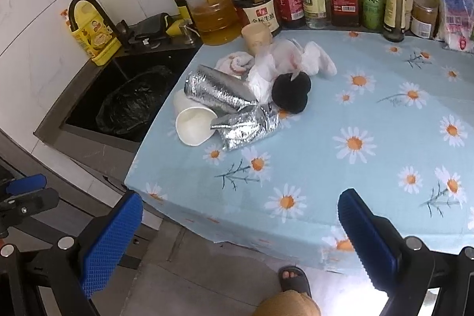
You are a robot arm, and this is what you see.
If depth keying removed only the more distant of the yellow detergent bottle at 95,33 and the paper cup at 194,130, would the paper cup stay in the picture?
Yes.
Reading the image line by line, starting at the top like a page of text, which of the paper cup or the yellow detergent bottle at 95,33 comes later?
The paper cup.
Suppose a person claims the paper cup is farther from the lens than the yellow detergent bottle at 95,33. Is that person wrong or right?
Wrong.
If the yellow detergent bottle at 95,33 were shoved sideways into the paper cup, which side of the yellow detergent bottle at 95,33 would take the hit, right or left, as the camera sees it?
Right.
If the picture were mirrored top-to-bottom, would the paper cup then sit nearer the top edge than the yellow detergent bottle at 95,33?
Yes.
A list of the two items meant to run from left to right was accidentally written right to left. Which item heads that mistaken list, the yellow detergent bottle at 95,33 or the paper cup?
The paper cup.
